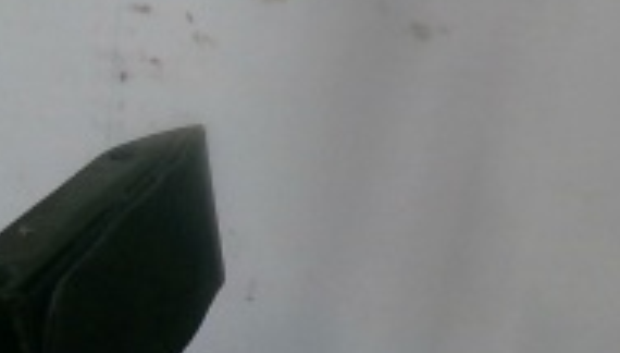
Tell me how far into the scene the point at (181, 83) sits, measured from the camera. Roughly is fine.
About 33 cm from the camera.

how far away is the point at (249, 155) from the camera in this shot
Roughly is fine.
Estimated at 33 cm.

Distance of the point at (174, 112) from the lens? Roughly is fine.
That's 34 cm.

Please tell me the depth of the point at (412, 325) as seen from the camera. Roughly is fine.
32 cm, roughly.

